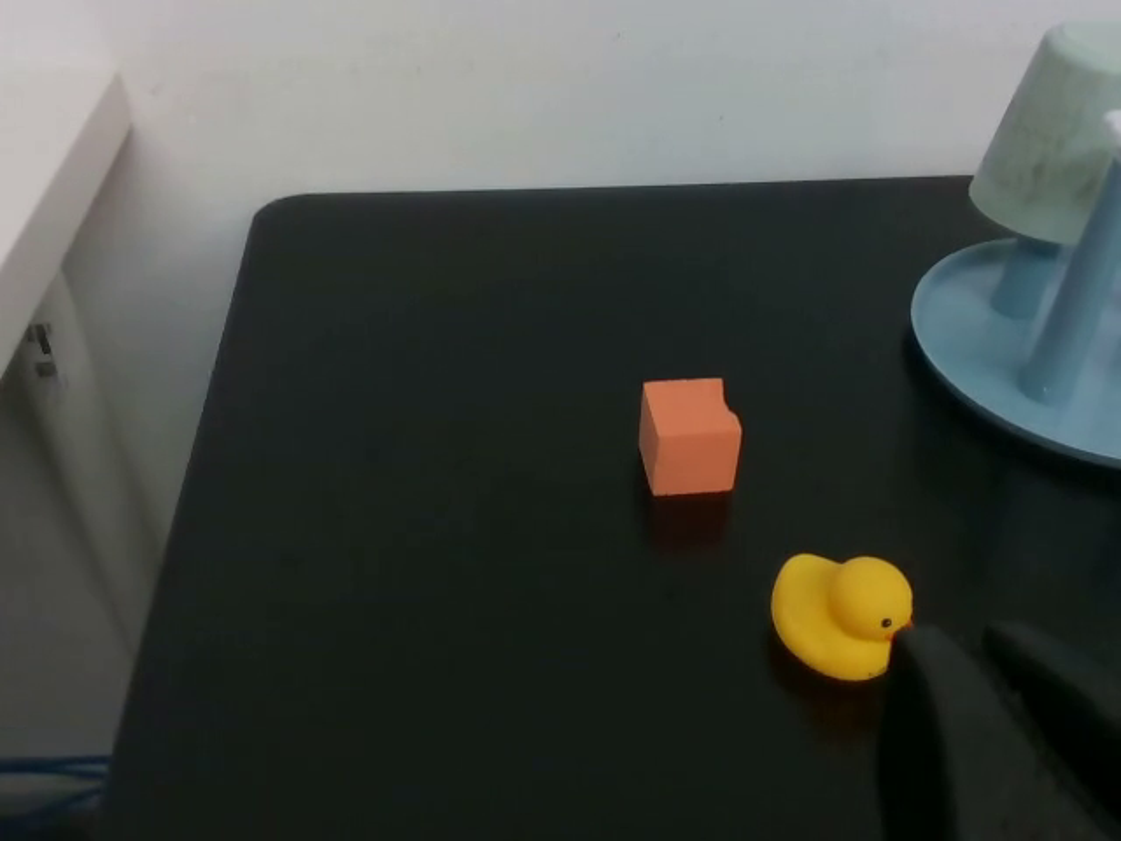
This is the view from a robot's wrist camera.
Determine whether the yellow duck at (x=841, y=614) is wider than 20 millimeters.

yep

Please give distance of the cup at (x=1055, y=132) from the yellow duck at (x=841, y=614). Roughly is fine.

28 centimeters

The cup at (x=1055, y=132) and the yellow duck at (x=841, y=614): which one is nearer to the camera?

the yellow duck

